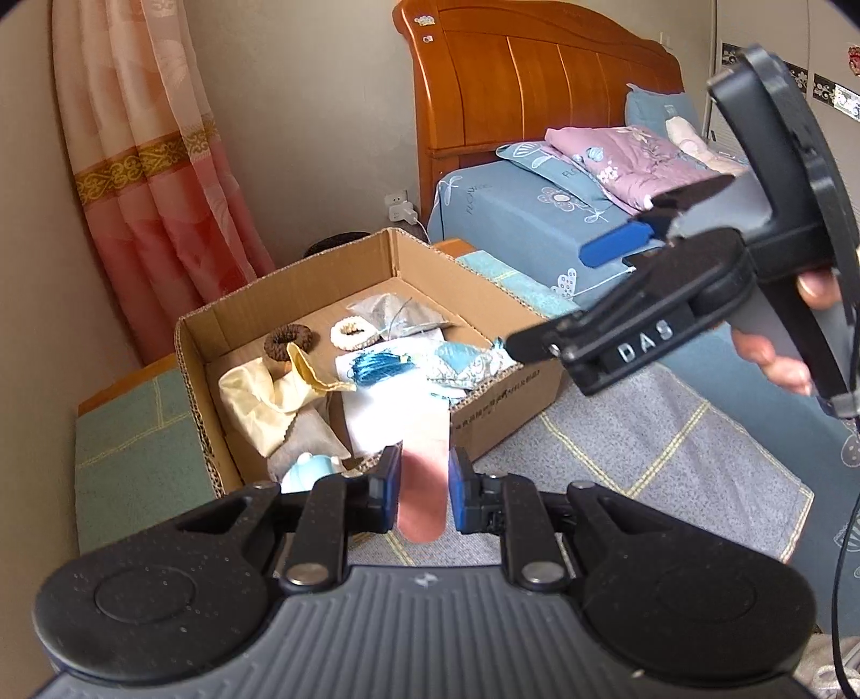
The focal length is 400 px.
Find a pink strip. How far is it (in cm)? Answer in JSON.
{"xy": [422, 511], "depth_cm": 14.9}
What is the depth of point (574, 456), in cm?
29.3
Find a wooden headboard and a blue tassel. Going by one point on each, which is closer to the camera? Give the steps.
Wooden headboard: at (503, 71), depth ≈ 104.5 cm
Blue tassel: at (371, 367), depth ≈ 31.8 cm
Comparison: 31.8 < 104.5
Closer to the camera: blue tassel
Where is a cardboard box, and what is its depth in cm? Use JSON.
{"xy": [312, 292], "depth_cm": 41.1}
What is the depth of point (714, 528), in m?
0.227
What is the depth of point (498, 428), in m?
0.281
